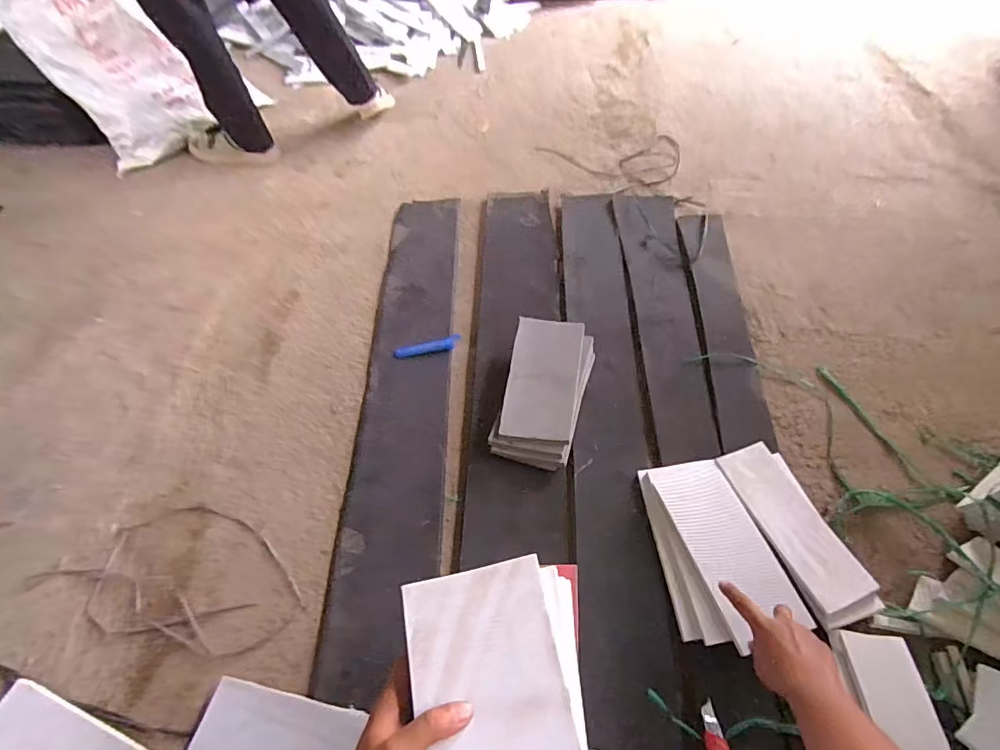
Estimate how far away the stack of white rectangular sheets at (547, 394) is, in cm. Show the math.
Edges: (562, 322), (525, 465)
True size: about 27.1 cm
Size in pixels = sqrt((562 - 525)^2 + (465 - 322)^2) = 148 px
Focal length: about 530 px
Distance = focal length * true size / size in pixels = 530 * 27.1 / 148 = 97.0 cm
